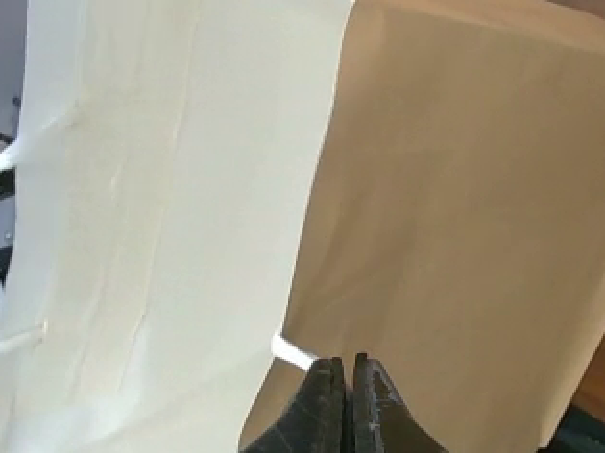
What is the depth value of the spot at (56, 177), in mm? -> approximately 225 mm
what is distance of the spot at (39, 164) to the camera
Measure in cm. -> approximately 22.6 cm
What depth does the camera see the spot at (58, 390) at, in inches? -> approximately 9.6 in
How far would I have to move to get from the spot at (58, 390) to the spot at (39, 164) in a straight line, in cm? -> approximately 7.3 cm
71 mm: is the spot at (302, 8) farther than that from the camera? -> yes
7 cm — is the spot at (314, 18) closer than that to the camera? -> no
